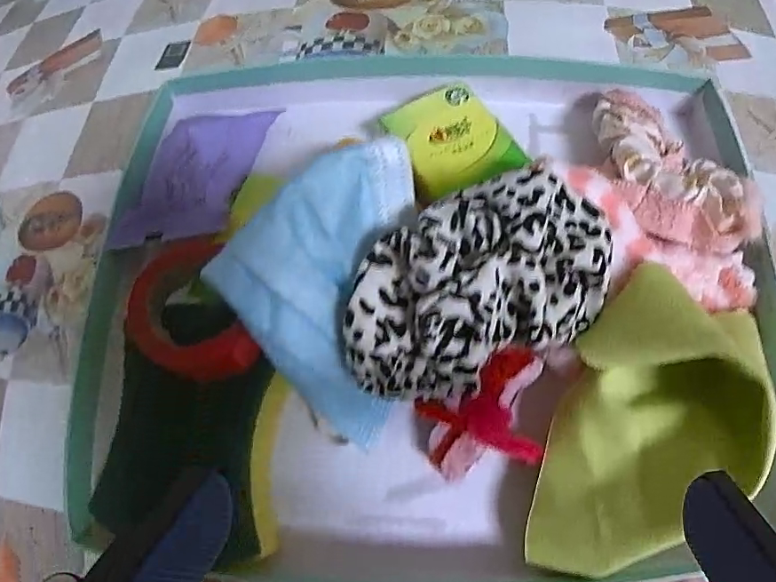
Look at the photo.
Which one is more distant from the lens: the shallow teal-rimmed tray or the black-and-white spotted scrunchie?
The shallow teal-rimmed tray

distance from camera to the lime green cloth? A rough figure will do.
7 inches

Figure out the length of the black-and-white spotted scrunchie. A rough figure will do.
4 inches

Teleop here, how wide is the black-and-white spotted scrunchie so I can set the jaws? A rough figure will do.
2 inches

